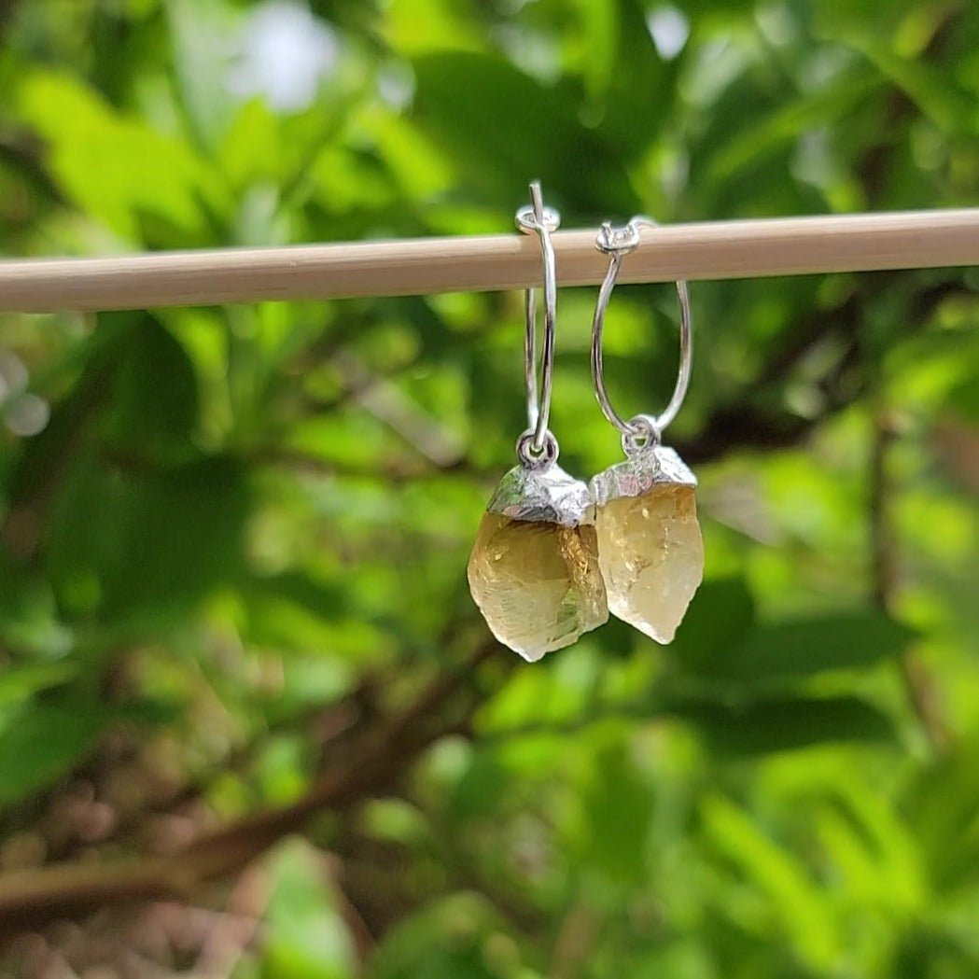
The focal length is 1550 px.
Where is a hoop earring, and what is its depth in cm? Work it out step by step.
Location: (538, 508)
Opposite edges: (534, 661), (538, 187)
Apparent size = √((538 - 534)² + (661 - 187)²) = 474 px
True size ≈ 3.7 cm
Depth = focal length × true size / apparent size = 1550 × 3.7 / 474 = 12.1 cm
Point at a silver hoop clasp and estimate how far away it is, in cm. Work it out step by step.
Location: (534, 401)
Opposite edges: (539, 184), (539, 453)
Apparent size = 453 - 184 = 269 px
True size ≈ 2.0 cm
Depth = focal length × true size / apparent size = 1550 × 2.0 / 269 = 11.5 cm
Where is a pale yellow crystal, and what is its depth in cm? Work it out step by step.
Location: (650, 558)
Opposite edges: (650, 636), (652, 487)
Apparent size = √((652 - 650)² + (636 - 487)²) = 149 px
True size ≈ 1.2 cm
Depth = focal length × true size / apparent size = 1550 × 1.2 / 149 = 12.5 cm
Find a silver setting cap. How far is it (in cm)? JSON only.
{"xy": [641, 474], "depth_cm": 12.2}
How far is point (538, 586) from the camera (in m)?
0.122
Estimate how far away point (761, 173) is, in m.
0.161
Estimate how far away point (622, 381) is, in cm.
16.8
